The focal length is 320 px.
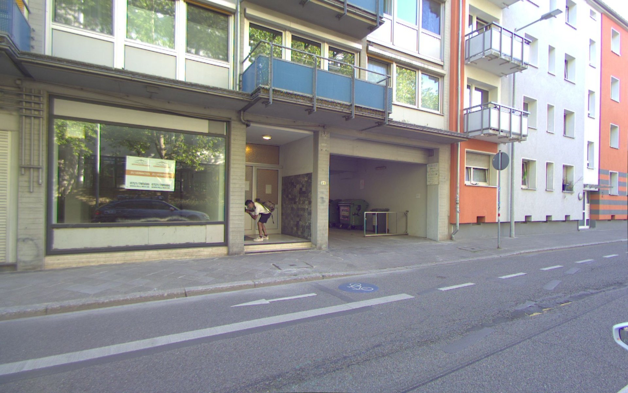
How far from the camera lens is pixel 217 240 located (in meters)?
8.05

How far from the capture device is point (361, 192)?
16.2 metres

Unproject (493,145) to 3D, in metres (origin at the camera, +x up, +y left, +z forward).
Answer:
(2.18, -7.49, 13.60)

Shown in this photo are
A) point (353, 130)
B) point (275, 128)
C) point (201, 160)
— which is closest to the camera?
point (275, 128)

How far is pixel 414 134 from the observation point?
11067mm

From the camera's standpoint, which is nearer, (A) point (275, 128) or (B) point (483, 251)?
(A) point (275, 128)

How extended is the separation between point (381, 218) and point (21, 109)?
12.1m

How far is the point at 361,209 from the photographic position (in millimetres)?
15444

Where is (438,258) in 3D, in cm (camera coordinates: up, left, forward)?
(-156, -335, 883)

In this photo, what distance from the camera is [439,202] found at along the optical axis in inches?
479

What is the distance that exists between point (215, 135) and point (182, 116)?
2.95 feet

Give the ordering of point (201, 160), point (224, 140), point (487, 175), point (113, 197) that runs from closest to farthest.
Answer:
1. point (224, 140)
2. point (201, 160)
3. point (487, 175)
4. point (113, 197)

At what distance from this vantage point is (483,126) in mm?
11742

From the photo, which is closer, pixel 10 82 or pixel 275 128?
pixel 10 82

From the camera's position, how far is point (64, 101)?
652cm

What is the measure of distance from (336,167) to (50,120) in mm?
11522

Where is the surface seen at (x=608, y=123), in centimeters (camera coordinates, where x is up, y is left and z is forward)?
(447, -1816, 2001)

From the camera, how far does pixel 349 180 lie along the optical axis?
17.1m

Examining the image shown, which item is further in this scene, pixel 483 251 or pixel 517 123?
pixel 517 123

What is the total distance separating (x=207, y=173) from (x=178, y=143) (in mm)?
1182

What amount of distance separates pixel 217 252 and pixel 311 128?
4.30m

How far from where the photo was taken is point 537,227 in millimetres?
15842

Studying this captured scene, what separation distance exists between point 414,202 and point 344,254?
5701 mm
